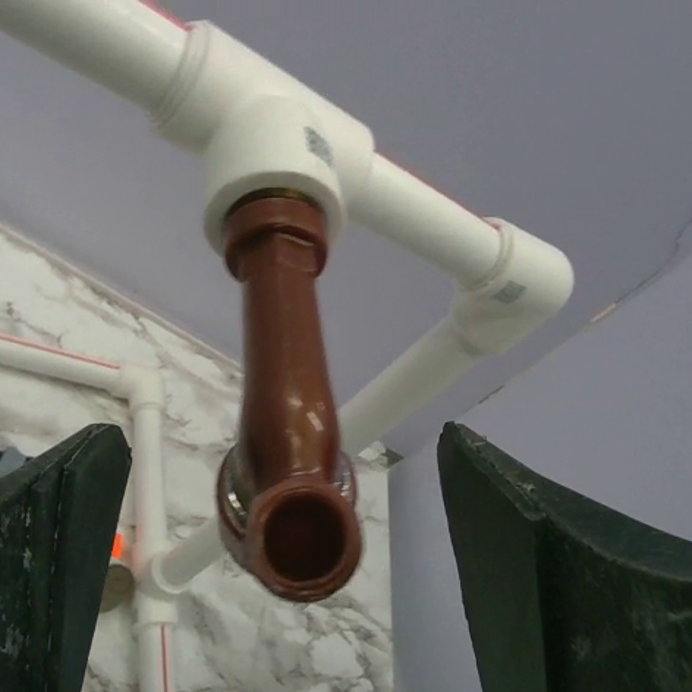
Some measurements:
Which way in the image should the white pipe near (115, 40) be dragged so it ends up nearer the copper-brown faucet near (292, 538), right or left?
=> right
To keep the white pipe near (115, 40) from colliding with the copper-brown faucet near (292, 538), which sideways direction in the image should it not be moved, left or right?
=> right
